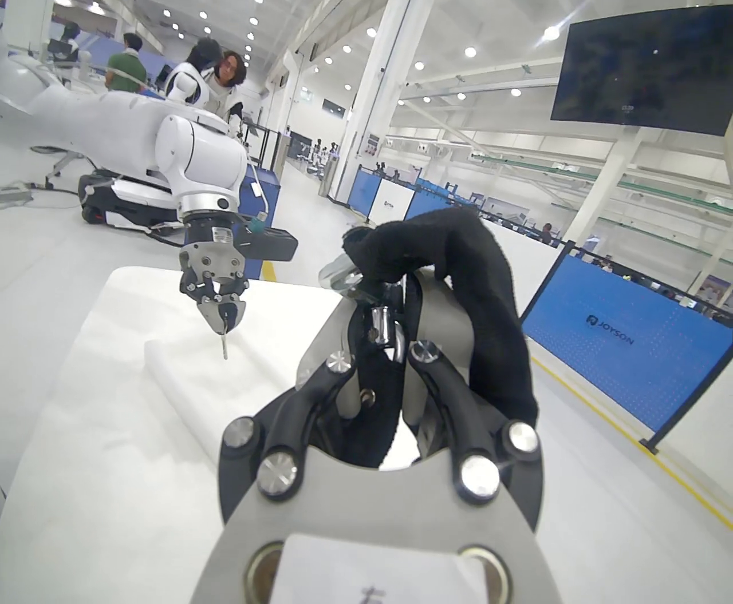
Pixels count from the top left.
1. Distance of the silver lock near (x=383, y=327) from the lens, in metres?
0.107 metres
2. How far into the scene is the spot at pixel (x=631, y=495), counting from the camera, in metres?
1.487 metres
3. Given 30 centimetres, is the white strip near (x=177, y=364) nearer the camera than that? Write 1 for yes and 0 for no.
0
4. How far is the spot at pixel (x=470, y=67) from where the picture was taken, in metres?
5.184 metres
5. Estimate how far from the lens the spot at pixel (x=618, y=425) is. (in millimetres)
2173 millimetres
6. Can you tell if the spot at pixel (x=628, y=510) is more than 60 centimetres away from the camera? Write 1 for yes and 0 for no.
1
